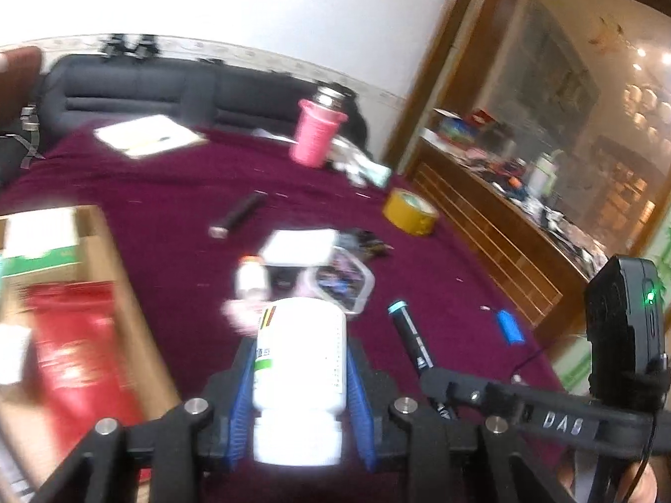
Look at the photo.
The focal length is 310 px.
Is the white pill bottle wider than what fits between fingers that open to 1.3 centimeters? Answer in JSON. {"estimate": true}
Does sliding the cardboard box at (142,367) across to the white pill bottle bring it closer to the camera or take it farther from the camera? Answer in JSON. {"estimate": "closer"}
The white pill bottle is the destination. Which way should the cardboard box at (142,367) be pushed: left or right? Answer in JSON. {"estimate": "right"}
